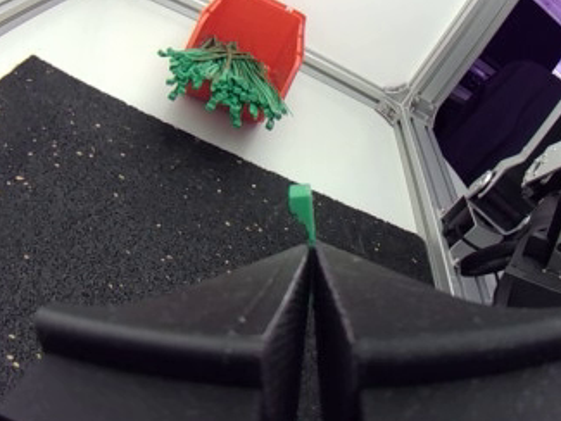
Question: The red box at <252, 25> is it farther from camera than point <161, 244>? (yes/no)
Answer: yes

